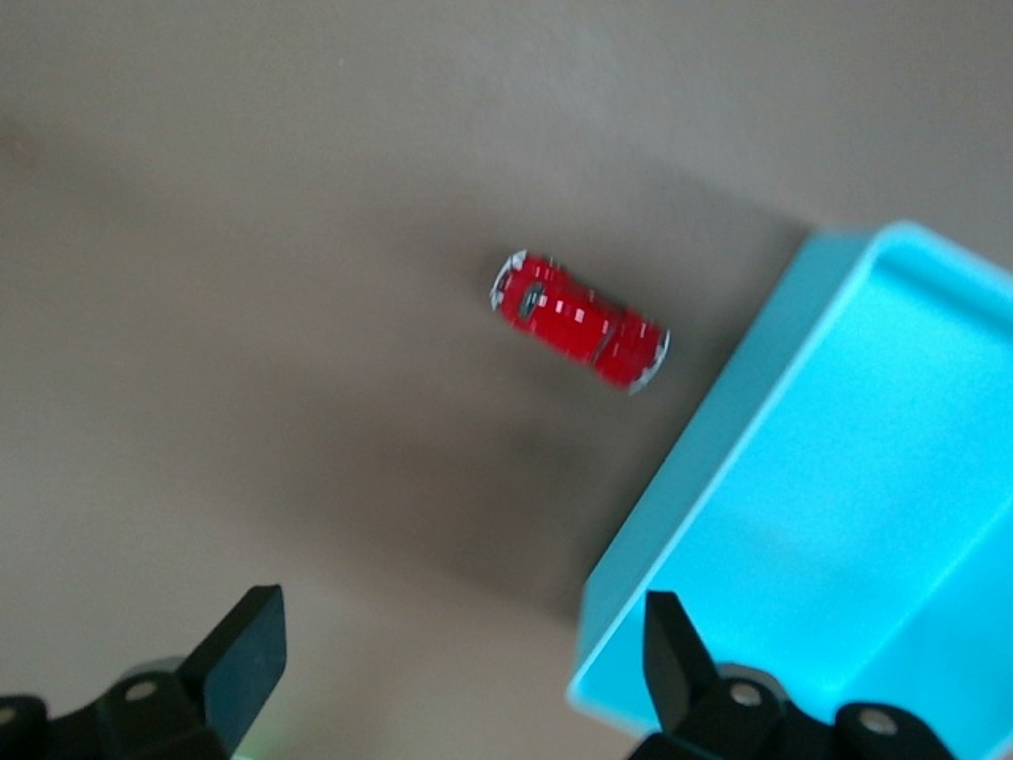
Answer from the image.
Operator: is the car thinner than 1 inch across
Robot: no
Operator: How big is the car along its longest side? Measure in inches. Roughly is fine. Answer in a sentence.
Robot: It measures roughly 5 inches.
